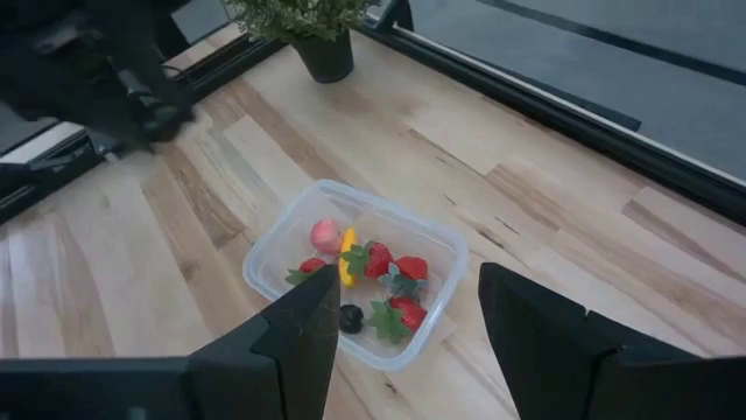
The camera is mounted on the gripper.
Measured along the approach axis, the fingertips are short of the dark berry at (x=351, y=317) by 17 cm.
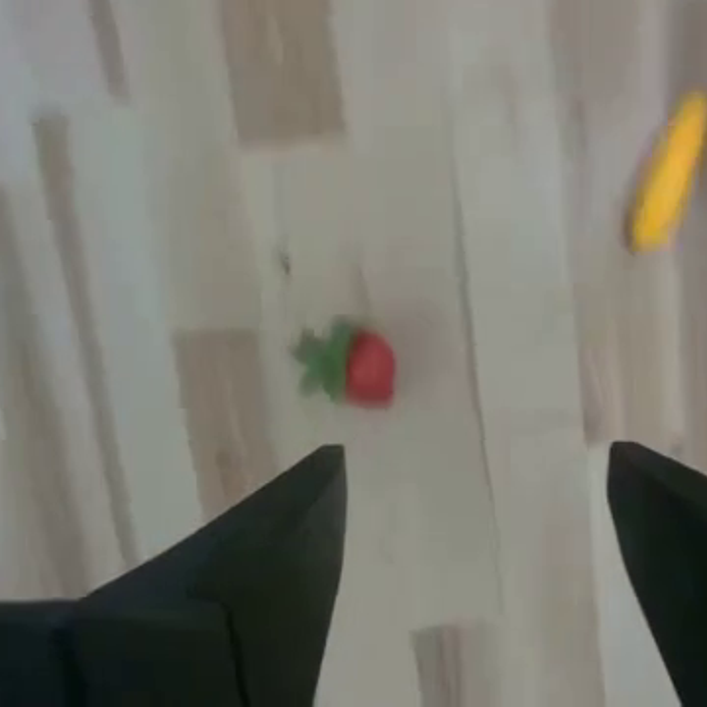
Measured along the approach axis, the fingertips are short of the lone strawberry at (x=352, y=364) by 15 cm.
